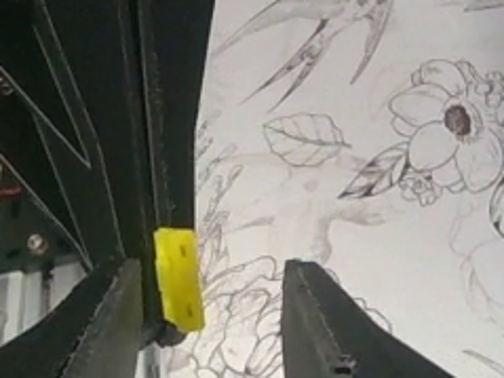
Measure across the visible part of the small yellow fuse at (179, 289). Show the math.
Actual span ≈ 2.0 cm
Opposite edges: (174, 229), (183, 330)
Apparent span = sqrt((183 - 174)^2 + (330 - 229)^2) = 101 px
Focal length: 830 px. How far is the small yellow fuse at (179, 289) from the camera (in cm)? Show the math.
Distance = focal length * actual span / apparent span = 830 * 2.0 / 101 = 16.4 cm
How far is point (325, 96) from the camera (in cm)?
52.6
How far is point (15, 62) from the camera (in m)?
0.187
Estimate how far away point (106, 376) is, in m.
0.099
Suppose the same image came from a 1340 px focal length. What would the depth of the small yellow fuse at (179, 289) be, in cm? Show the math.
Distance = focal length * actual span / apparent span = 1340 * 2.0 / 101 = 26.5 cm
